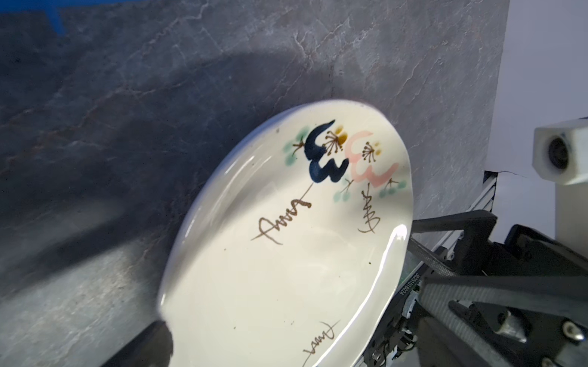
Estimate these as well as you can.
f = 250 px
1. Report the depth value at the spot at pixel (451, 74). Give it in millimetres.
Approximately 290 mm.
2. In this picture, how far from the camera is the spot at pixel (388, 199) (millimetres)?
I'd estimate 200 mm.
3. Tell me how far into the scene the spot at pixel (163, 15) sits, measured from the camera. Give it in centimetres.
That's 11.1 cm.
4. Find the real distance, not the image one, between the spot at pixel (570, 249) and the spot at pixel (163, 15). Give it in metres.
They're about 0.266 m apart.
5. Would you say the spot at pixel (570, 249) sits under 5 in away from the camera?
No.
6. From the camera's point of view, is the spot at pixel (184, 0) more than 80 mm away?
Yes.
